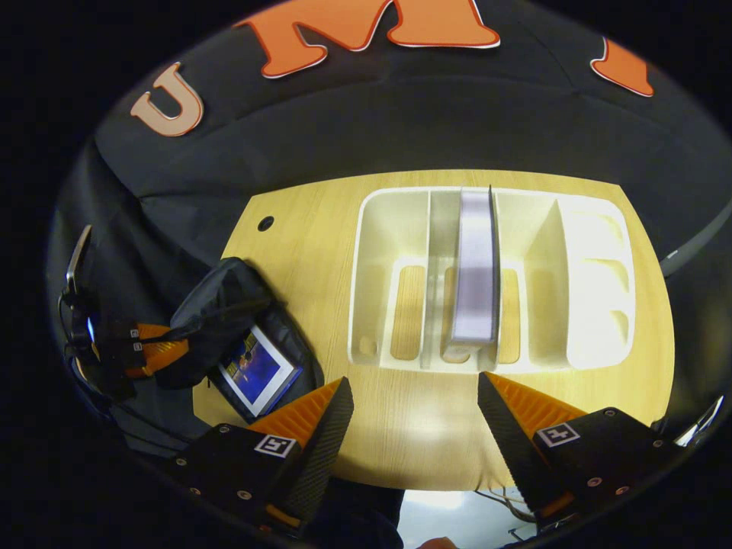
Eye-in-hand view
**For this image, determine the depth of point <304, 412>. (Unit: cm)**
Its depth is about 9.9 centimeters.

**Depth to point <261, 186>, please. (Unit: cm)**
It's roughly 64.6 centimeters from the lens.

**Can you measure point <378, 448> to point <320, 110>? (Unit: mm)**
Around 675 millimeters, point to point.

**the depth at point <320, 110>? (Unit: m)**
It's roughly 0.351 meters from the lens.

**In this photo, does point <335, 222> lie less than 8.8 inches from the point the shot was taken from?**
No

